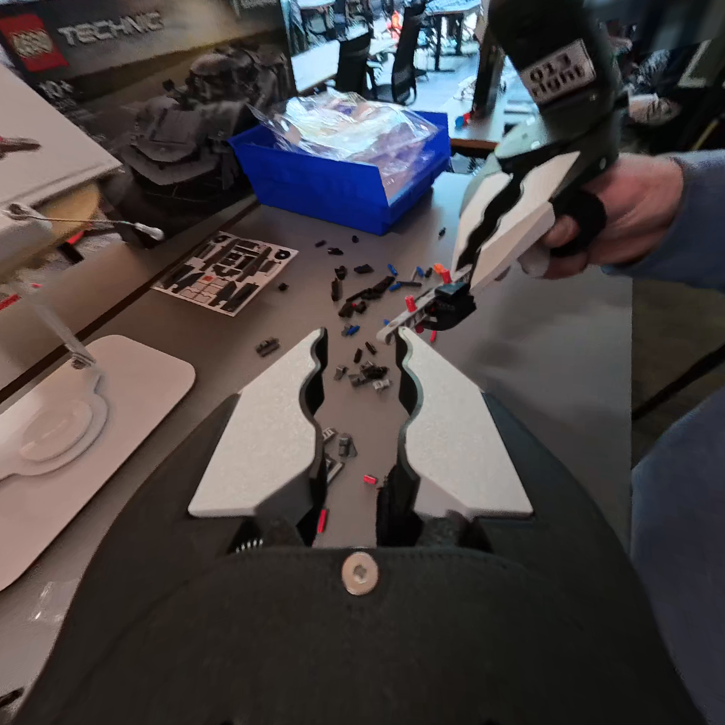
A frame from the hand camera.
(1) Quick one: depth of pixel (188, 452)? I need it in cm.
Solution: 7.4
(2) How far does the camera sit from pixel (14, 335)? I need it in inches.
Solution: 15.6
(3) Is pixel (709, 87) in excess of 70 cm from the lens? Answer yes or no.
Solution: yes
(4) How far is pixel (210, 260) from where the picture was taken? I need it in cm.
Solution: 46.3
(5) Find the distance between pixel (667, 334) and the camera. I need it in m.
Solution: 1.478
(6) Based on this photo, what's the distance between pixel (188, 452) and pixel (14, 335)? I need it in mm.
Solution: 526
